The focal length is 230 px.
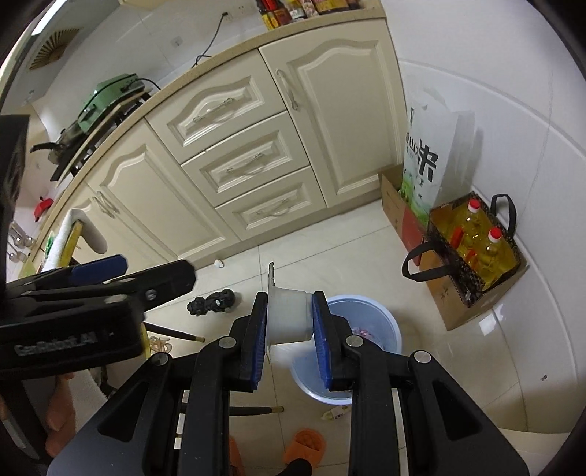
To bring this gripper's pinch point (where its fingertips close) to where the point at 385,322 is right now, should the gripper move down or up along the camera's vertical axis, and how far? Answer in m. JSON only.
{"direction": "down", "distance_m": 0.138}

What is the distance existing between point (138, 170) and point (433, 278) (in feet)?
2.945

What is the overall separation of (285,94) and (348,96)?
0.190 m

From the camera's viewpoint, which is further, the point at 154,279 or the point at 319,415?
the point at 319,415

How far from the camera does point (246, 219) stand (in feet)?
2.864

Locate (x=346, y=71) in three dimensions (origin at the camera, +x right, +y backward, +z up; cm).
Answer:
(16.7, -49.8, 48.5)

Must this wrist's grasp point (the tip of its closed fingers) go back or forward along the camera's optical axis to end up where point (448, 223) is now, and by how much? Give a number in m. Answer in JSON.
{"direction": "forward", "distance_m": 0.353}

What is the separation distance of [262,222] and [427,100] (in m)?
0.721

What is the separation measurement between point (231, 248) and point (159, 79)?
37.65 inches

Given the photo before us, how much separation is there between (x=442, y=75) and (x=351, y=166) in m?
0.470

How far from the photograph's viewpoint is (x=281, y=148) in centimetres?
67.5

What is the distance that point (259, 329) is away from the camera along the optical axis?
79 mm

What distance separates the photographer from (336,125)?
0.633 metres

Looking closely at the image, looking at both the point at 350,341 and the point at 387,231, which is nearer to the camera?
the point at 350,341

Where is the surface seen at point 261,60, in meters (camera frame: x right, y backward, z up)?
(-0.070, -0.457, 0.479)

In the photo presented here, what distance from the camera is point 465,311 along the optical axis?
0.386 metres

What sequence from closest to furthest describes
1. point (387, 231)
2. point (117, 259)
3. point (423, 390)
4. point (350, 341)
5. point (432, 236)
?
point (423, 390) < point (350, 341) < point (117, 259) < point (432, 236) < point (387, 231)

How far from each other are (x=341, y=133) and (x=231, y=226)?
1.782ft

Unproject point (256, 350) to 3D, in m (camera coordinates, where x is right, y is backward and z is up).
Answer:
(-0.010, -0.068, -0.036)

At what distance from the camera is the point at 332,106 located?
584 millimetres

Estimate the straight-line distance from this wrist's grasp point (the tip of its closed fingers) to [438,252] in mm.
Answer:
441

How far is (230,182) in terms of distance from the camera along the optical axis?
2.421 feet

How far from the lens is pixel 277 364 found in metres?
0.661

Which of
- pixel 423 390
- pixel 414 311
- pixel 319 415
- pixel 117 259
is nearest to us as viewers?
pixel 423 390

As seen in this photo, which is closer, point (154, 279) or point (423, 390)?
point (423, 390)

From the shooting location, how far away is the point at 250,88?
0.515 metres

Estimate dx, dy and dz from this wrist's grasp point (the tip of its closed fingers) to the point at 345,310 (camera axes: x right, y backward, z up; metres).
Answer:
(0.136, -0.383, -0.132)
